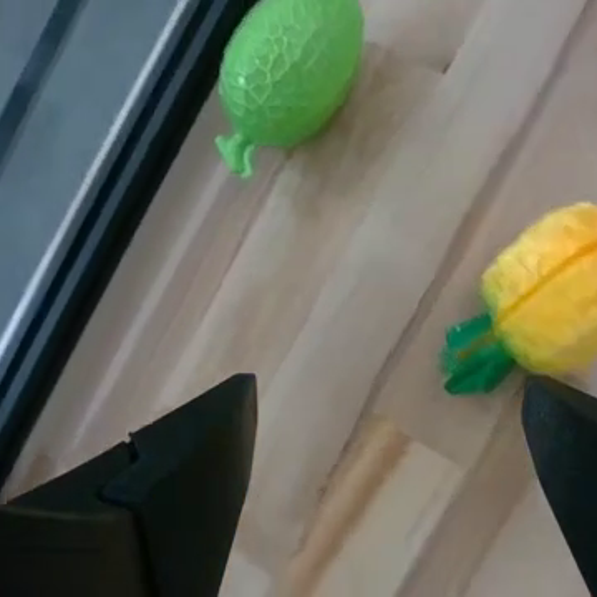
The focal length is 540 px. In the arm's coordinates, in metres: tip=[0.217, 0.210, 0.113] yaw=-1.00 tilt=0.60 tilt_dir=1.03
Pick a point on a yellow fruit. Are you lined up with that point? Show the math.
Yellow fruit: at (563, 299)
Spot straight below the gripper: (451, 398)
Error right in the image ~ 0.041 m
Error up in the image ~ 0.030 m
Image right, in the arm's axes = (cos(yaw), sin(yaw)) = (cos(-1.00), sin(-1.00)) = (0.540, -0.841)
Image up, in the arm's axes = (-sin(yaw), cos(yaw)) = (0.841, 0.540)
Move = error right * image right + error up * image up = 0.041 * (0.540, -0.841) + 0.030 * (0.841, 0.540) = (0.047, -0.018) m
New position = tip + move = (0.217, 0.210) + (0.047, -0.018) = (0.264, 0.192) m
Distance to move = sqrt(0.047**2 + (-0.018)**2) = 0.050 m
Lined up (within 0.02 m)? 0.050 >= 0.02, so no
